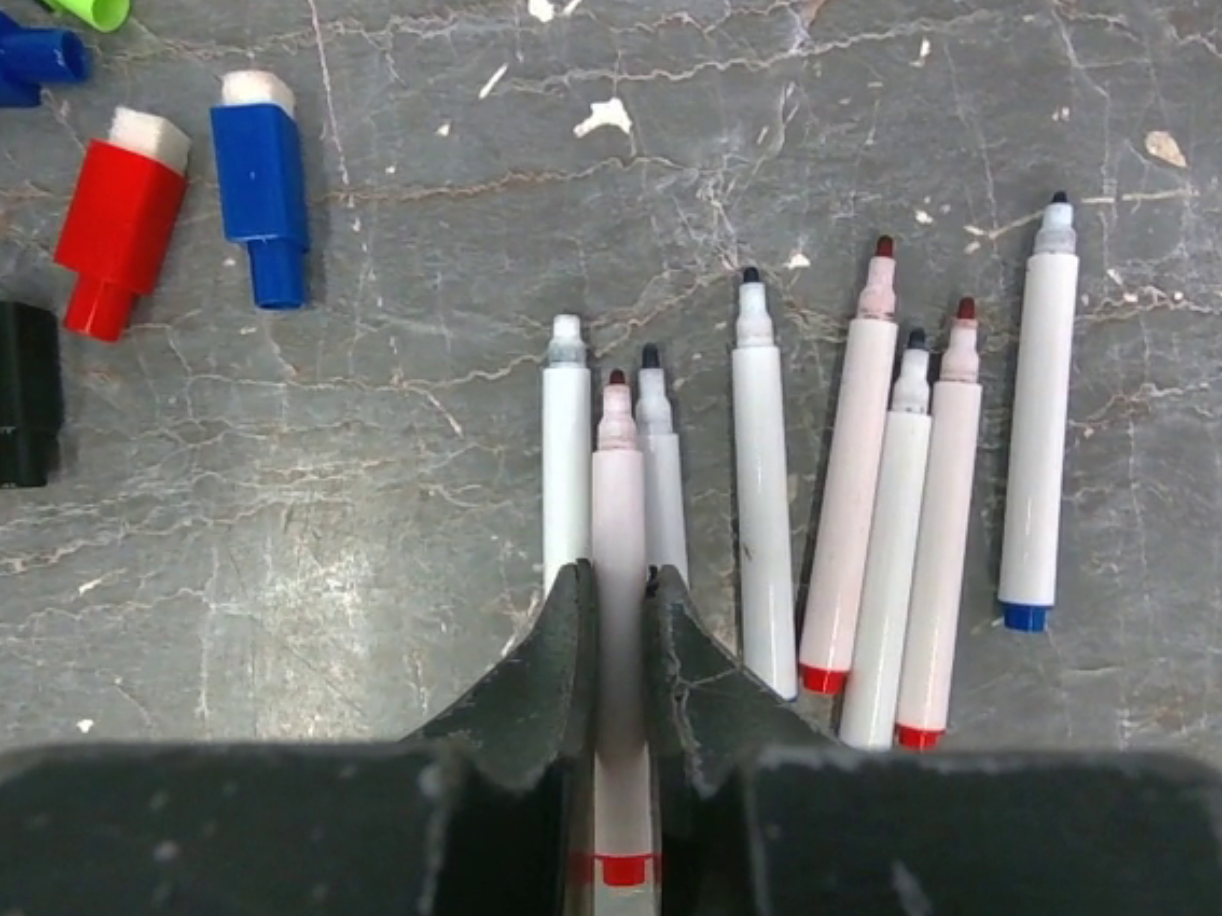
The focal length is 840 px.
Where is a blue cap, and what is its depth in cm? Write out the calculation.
Position in the image: (1, 63)
Endpoints: (18, 26), (18, 106)
Apparent size = 106 − 26 = 80 px
Actual size ≈ 1.4 cm
Distance from the camera = focal length × actual size / apparent size = 840 × 1.4 / 80 = 14.7 cm
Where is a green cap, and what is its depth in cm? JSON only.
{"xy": [110, 9], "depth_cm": 15.1}
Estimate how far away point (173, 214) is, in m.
0.16
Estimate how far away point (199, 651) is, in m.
0.16
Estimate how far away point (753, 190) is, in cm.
16.3
